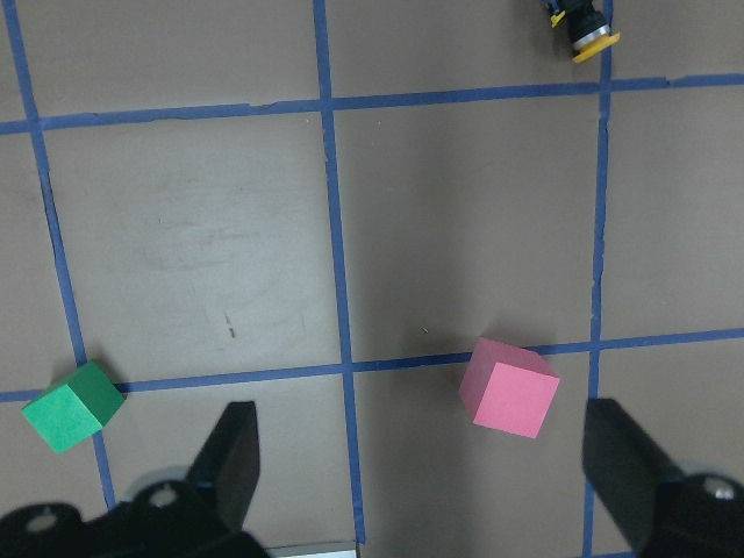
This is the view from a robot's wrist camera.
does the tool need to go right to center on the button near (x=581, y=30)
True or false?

true

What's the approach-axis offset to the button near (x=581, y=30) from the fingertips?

313mm along the approach axis.

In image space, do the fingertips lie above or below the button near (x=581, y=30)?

The fingertips appear below the button near (x=581, y=30) in the frame.

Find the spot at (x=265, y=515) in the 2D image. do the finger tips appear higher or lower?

The finger tips are higher in the 2D image.

